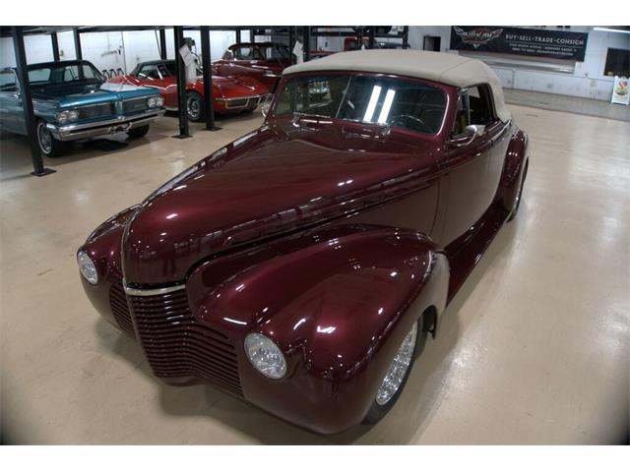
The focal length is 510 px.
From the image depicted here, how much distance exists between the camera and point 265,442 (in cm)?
239

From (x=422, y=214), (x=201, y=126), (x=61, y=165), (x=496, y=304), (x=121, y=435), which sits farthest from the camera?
(x=201, y=126)

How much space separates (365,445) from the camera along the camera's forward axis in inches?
93.4

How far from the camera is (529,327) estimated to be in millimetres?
3336

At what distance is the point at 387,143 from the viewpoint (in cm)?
306

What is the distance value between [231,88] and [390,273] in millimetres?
8386

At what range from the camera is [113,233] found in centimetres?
283

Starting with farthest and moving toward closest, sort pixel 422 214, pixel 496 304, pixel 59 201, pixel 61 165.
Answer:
1. pixel 61 165
2. pixel 59 201
3. pixel 496 304
4. pixel 422 214

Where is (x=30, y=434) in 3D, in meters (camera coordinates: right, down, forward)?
(-1.38, 0.96, 2.44)

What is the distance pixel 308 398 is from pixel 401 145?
1.70 meters

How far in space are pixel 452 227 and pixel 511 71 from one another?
1447 centimetres

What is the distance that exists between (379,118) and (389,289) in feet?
4.60

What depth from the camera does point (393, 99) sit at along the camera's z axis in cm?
323

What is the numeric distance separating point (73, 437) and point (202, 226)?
1207mm

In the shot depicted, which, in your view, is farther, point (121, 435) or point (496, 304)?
point (496, 304)

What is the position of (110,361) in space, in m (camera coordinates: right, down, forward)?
(-1.20, 0.74, 2.96)

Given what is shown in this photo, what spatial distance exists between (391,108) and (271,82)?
9020 mm

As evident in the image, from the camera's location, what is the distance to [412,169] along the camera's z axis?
289 cm

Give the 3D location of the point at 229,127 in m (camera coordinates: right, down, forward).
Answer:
(-1.63, -2.09, 9.69)

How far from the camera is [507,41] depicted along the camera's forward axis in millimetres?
16156

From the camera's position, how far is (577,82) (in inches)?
579

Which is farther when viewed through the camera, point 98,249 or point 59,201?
point 59,201
